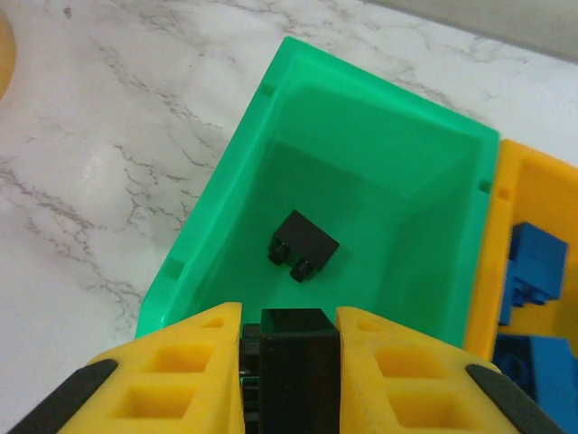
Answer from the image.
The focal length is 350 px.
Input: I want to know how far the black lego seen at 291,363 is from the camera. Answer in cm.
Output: 7.6 centimetres from the camera.
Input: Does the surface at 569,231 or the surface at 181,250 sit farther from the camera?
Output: The surface at 569,231.
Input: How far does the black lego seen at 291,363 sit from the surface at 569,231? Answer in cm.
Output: That's roughly 21.9 centimetres.
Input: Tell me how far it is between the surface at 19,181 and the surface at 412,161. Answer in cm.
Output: It's about 23.1 centimetres.
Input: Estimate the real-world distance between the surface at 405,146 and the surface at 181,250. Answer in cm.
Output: About 13.4 centimetres, straight-line.
